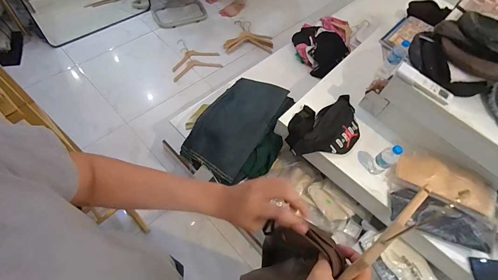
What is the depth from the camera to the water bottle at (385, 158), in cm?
102.2
